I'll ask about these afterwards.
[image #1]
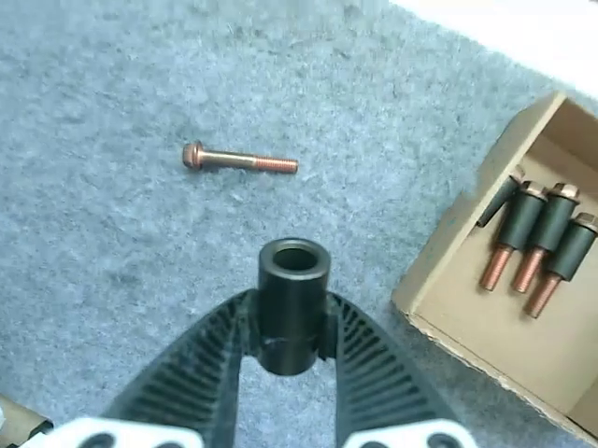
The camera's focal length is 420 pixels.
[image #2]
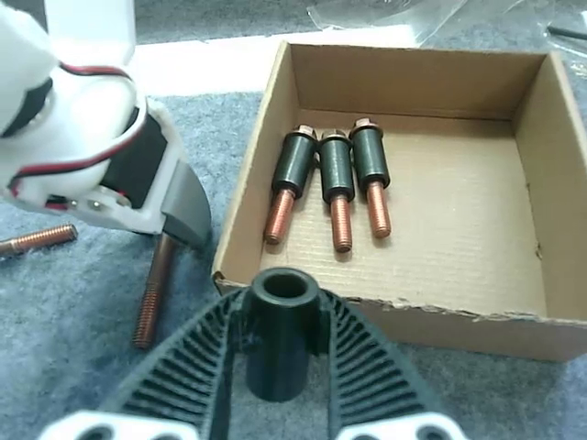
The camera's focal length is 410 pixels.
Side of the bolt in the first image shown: left.
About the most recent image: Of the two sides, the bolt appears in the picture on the left.
